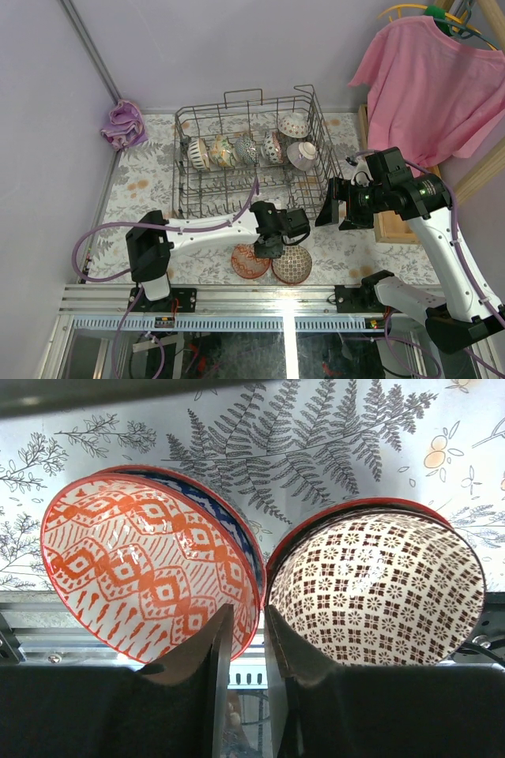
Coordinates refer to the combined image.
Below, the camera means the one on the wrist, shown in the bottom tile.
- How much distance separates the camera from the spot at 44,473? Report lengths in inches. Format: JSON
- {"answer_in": 7.7}
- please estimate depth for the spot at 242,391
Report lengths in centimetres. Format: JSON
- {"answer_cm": 17.2}
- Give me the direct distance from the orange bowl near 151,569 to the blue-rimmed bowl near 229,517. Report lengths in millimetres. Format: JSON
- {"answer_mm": 72}
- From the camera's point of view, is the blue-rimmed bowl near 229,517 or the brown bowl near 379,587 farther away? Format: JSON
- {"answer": "brown bowl"}
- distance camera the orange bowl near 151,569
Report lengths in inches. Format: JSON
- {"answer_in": 7.4}
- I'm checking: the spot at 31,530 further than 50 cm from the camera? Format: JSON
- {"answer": false}
